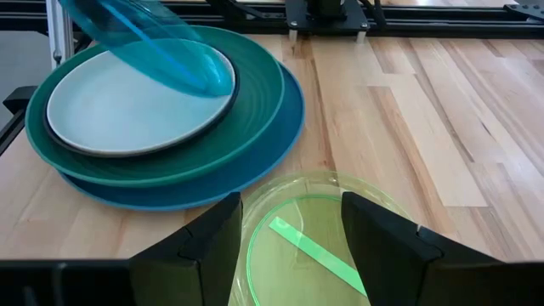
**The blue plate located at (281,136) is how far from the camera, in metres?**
That's 0.271 metres.

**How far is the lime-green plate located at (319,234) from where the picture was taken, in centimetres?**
22.6 centimetres from the camera.

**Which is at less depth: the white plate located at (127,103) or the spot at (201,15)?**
The white plate located at (127,103) is closer to the camera.

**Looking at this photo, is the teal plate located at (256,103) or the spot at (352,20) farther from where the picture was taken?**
The more distant is the spot at (352,20).

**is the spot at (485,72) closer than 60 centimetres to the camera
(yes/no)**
Yes

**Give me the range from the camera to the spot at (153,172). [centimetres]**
The depth is 22.8 centimetres.

